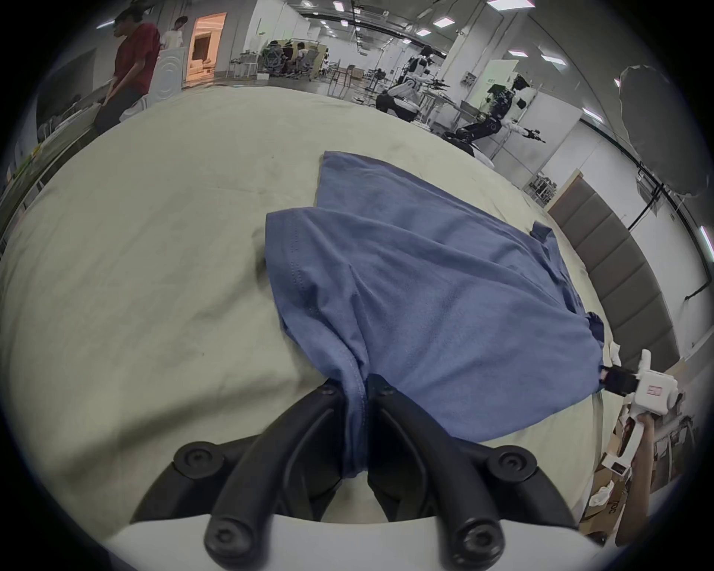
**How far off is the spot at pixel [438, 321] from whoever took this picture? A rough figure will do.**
0.15 m

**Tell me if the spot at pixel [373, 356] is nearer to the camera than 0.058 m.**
no

